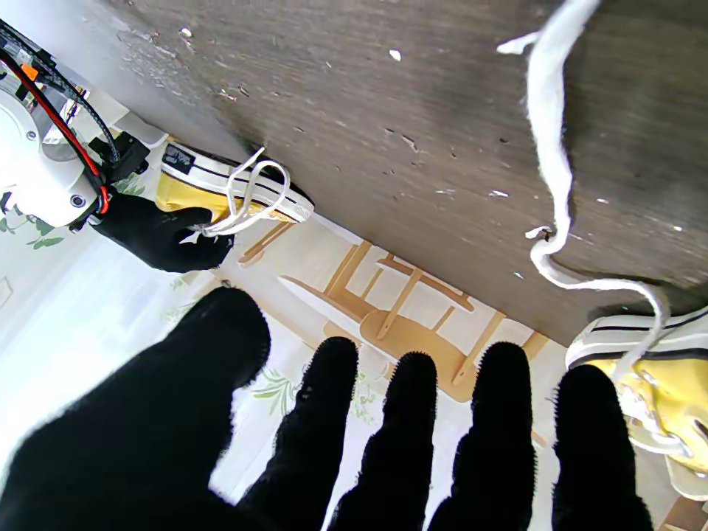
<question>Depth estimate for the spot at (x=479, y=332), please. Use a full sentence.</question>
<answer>From where the picture was taken, the spot at (x=479, y=332) is about 46.4 centimeters away.</answer>
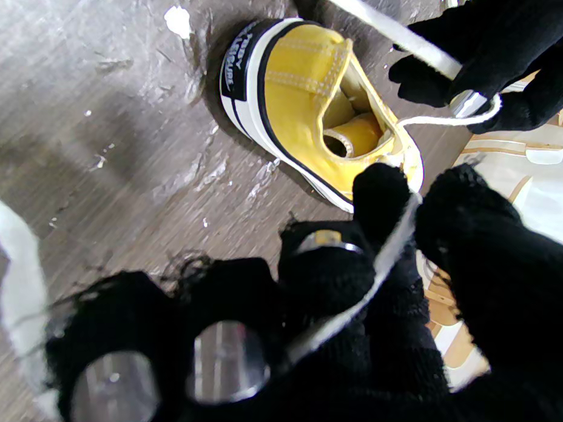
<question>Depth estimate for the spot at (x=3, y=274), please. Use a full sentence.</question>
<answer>From where the picture was taken, the spot at (x=3, y=274) is about 13.2 centimeters away.</answer>
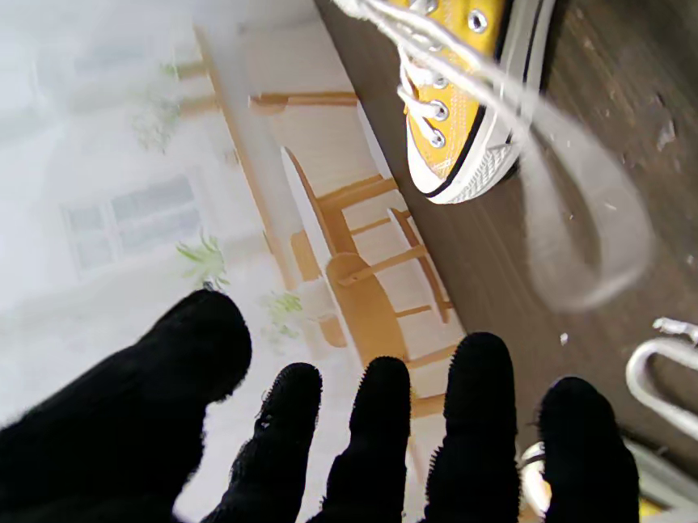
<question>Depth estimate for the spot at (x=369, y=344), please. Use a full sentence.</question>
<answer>From where the picture was taken, the spot at (x=369, y=344) is about 45.3 centimeters away.</answer>
